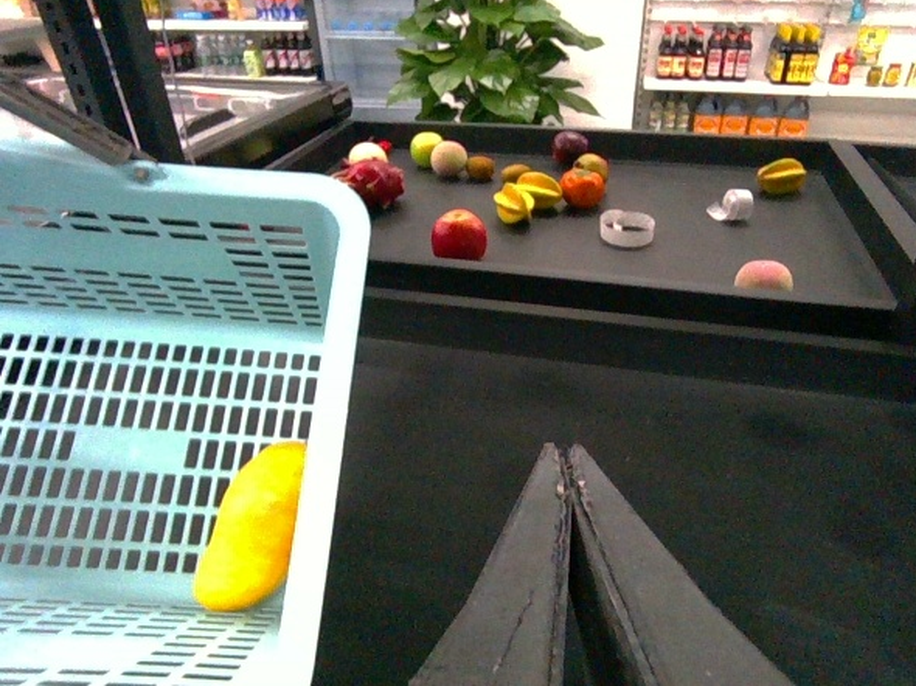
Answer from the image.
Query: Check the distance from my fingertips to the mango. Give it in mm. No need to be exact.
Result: 390 mm
